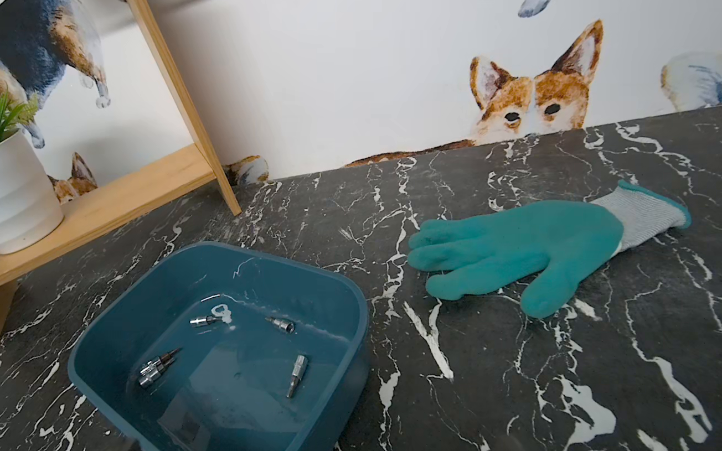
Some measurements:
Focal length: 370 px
Which is closer: pixel (669,445), pixel (279,166)?
(1) pixel (279,166) (2) pixel (669,445)
2

Which is closer: pixel (322,25), pixel (283,348)?
(1) pixel (283,348) (2) pixel (322,25)
1

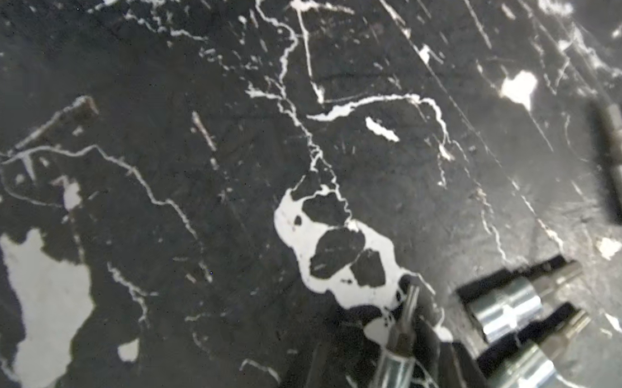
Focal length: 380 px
Which is closer: pixel (556,172), pixel (107,363)?
(1) pixel (107,363) (2) pixel (556,172)
2

Which is closer: pixel (93,124), pixel (532,267)?
(1) pixel (532,267) (2) pixel (93,124)
1

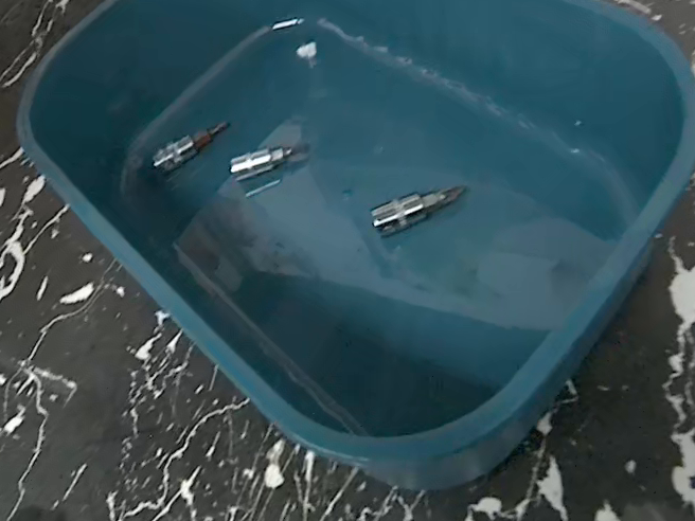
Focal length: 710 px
Which is closer: pixel (274,18), pixel (113,432)?
(1) pixel (113,432) (2) pixel (274,18)
1

Which is closer: pixel (639,336), pixel (335,66)?
(1) pixel (639,336) (2) pixel (335,66)
1

